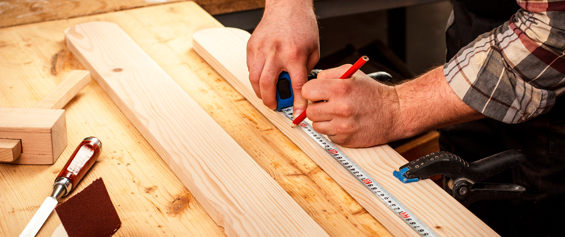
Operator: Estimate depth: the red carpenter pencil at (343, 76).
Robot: Around 69.3 centimetres.
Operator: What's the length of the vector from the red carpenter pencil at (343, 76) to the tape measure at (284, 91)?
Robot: About 10.2 centimetres, straight-line.
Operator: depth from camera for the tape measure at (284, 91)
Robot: About 75.2 centimetres from the camera.
